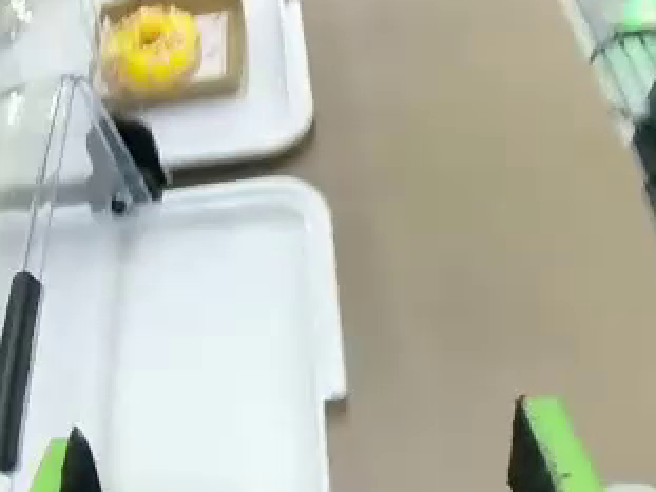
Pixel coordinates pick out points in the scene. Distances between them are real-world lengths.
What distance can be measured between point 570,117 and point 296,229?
10.16 inches

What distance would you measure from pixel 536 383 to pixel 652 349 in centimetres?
9.0

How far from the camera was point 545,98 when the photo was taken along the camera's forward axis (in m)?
0.64

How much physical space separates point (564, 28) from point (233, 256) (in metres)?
0.39

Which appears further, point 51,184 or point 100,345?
point 100,345

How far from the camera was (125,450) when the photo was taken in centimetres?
48.4

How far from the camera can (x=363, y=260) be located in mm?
561

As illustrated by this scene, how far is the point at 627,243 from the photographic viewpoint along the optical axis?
554mm

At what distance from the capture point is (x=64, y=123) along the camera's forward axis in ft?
1.35

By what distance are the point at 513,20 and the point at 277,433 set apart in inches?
17.68

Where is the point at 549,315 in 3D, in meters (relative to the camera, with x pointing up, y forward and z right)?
(-0.049, 0.525, 0.157)

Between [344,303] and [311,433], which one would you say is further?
[344,303]

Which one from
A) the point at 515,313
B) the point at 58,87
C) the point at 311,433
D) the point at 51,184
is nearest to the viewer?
the point at 51,184

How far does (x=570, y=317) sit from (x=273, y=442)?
22.3 cm

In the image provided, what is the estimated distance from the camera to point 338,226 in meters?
0.58

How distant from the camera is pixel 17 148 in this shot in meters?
0.41

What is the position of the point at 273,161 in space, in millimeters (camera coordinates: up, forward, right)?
(69, 620, -44)

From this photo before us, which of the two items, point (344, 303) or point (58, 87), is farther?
point (344, 303)

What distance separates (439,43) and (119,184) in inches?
12.90

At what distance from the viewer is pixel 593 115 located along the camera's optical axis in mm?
626

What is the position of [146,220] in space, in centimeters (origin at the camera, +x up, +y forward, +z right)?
(1.9, 57.5, -13.9)

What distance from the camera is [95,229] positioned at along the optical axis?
0.58 metres

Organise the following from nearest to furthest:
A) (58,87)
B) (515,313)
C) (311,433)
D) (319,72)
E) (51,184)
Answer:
1. (51,184)
2. (58,87)
3. (311,433)
4. (515,313)
5. (319,72)
